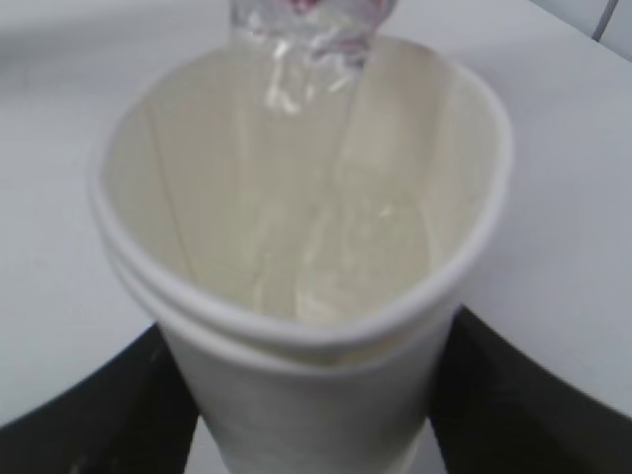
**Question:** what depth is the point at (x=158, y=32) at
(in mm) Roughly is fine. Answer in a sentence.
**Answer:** It's roughly 400 mm from the lens.

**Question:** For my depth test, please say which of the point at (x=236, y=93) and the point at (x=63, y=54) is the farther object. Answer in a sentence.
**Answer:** It would be the point at (x=63, y=54).

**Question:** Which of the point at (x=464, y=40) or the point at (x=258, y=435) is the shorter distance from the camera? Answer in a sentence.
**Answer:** Pretty sure it's the point at (x=258, y=435).

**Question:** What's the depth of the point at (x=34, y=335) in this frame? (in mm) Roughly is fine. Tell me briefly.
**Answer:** About 206 mm.

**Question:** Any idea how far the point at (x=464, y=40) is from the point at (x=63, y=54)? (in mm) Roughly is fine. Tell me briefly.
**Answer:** Close to 312 mm.

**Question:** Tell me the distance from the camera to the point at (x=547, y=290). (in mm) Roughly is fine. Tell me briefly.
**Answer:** Estimated at 221 mm.

